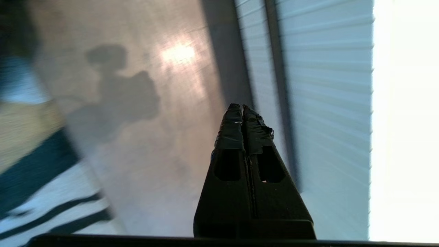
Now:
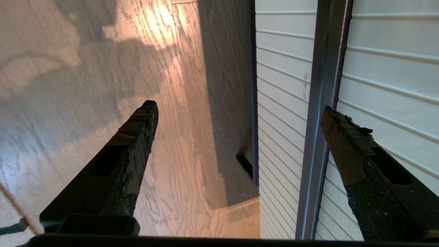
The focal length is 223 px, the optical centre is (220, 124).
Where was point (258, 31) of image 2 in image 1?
[246, 34]
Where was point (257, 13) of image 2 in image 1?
[244, 23]
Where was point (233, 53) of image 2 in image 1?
[237, 55]
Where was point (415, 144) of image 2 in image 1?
[315, 65]
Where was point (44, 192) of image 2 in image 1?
[115, 168]
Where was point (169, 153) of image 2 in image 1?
[198, 135]
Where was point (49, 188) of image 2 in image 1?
[118, 164]
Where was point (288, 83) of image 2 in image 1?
[267, 60]
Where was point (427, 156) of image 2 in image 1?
[320, 68]
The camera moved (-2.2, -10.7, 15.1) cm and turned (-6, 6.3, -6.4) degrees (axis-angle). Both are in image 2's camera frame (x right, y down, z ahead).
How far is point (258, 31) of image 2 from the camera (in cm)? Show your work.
Match in image 1: (246, 34)
Lens distortion: small
With the camera's turn undone = (246, 34) rotated by (6, -6.3, 6.4) degrees = (234, 9)
Disparity in x = 234 - 258 = -24 px
Pixels from centre = 234 - 220 = 14 px
Depth = (focal length * move right - pixels from centre * move ahead) / disparity = (223 * (-2.2) - 14 * 15.1) / (-24) = (-490.6 - 211.4) / (-24) = -702 / (-24) = 29.2 cm
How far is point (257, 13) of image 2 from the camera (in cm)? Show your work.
Match in image 1: (244, 23)
Lens distortion: small
With the camera's turn undone = (244, 23) rotated by (6, -6.3, 6.4) degrees = (233, -3)
Disparity in x = 233 - 257 = -24 px
Pixels from centre = 233 - 220 = 13 px
Depth = (focal length * move right - pixels from centre * move ahead) / disparity = (223 * (-2.2) - 13 * 15.1) / (-24) = (-490.6 - 196.3) / (-24) = -686.9 / (-24) = 28.6 cm
